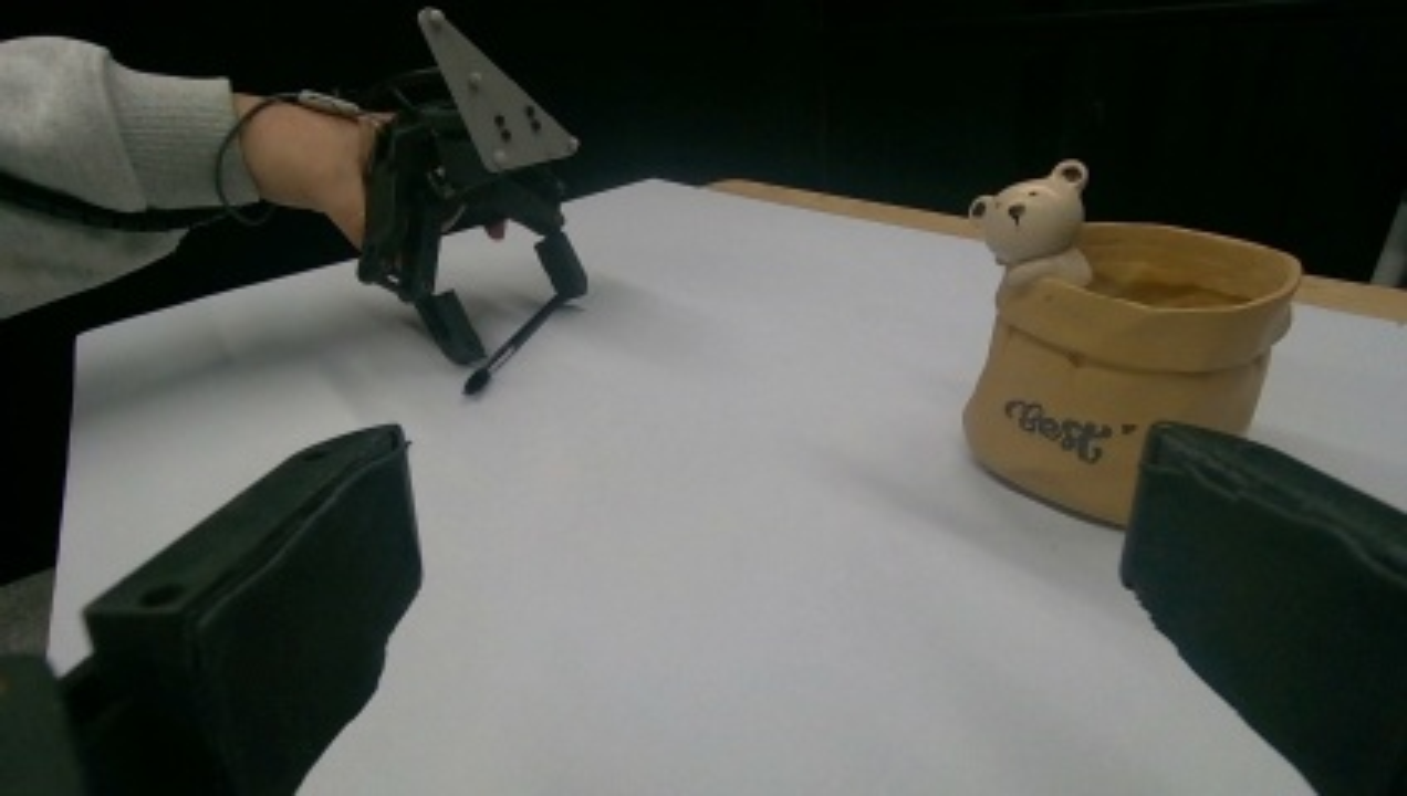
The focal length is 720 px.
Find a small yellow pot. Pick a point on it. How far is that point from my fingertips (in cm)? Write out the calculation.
Where the fingertips would meet: pixel (759, 453), depth ≈ 11.2 cm
Small yellow pot: pixel (1129, 353), depth ≈ 19.6 cm
Forward = object depth - fingertip depth = 19.6 - 11.2 = 8.4 cm
Right of the fingertips ≈ 10.8 cm
Down from the fingertips ≈ -2.1 cm
Straight-line distance = √(forward² + right² + down²) = √(8.4² + 10.8² + (-2.1)²) = 13.8 cm
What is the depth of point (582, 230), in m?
0.604
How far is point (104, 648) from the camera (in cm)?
5.3
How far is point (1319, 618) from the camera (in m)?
0.065
